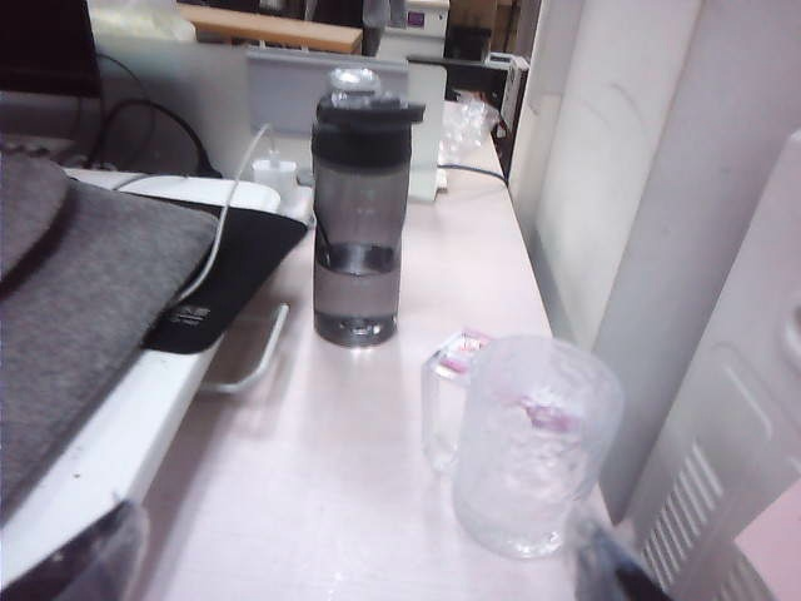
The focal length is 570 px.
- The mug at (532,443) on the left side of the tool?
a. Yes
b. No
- b
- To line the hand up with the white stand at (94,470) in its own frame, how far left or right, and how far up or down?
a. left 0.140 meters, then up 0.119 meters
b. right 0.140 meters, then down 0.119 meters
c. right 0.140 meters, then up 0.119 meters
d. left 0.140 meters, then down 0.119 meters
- d
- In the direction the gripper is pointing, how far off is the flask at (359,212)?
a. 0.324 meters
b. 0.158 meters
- a
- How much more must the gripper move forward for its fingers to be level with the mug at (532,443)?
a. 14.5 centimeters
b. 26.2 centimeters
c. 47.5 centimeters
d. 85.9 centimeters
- a
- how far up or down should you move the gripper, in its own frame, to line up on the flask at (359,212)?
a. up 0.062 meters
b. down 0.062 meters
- b
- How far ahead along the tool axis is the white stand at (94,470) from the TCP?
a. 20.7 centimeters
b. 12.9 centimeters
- b
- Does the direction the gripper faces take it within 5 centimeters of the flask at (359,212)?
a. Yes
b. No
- b
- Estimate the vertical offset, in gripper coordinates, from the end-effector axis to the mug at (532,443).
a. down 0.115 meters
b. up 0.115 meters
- a
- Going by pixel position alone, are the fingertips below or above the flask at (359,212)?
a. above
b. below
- b
